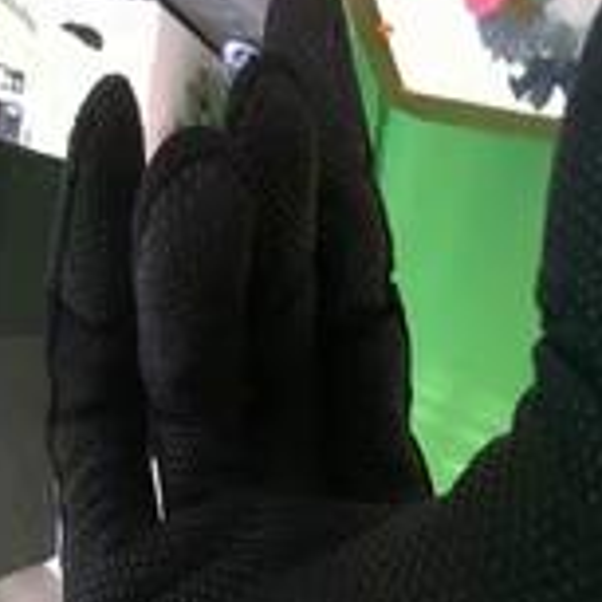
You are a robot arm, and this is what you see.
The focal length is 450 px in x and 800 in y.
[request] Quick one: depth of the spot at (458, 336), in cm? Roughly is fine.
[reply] 127 cm
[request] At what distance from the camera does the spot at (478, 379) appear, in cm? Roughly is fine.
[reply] 124 cm
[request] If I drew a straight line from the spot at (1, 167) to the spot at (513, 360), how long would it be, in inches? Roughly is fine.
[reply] 46 in
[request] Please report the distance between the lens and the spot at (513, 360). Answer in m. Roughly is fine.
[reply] 1.21 m
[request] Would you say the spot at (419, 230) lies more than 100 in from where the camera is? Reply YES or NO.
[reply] NO
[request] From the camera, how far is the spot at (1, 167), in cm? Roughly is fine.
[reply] 58 cm
